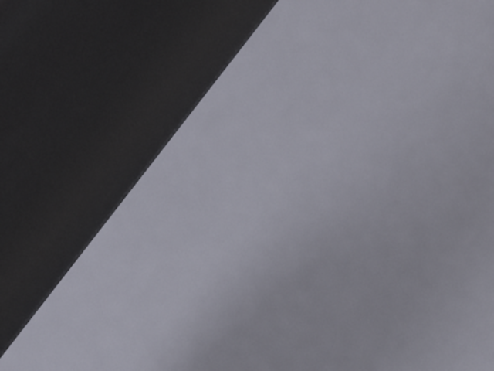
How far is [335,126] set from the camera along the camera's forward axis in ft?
3.18

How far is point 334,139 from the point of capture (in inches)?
38.06

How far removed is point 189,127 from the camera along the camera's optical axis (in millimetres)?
969

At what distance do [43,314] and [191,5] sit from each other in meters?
0.50

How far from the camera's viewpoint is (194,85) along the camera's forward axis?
460 mm

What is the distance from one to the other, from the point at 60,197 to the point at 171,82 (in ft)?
0.17

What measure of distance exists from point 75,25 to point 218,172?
0.53 metres

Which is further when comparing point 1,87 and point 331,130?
point 331,130

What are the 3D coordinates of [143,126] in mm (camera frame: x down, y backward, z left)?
(-16, -441, 29)

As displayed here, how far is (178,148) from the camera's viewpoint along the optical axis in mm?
965

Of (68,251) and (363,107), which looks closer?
(68,251)

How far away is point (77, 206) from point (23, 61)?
4.2cm

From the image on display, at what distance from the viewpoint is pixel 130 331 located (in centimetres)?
92.3

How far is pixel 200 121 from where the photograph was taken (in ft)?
3.19

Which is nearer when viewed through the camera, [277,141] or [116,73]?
[116,73]

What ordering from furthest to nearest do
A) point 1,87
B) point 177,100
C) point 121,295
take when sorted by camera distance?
point 121,295 → point 177,100 → point 1,87

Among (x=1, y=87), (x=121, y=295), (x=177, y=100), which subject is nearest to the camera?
(x=1, y=87)

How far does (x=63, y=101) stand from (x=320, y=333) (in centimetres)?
51.8

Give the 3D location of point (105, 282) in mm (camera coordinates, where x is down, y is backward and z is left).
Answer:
(57, -934, 84)

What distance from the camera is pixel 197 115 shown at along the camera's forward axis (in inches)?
38.28

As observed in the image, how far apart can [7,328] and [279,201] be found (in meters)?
0.54

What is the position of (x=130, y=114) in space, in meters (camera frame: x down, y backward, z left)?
(-0.020, -0.437, 0.032)

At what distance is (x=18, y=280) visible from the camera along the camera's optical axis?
41.2 cm
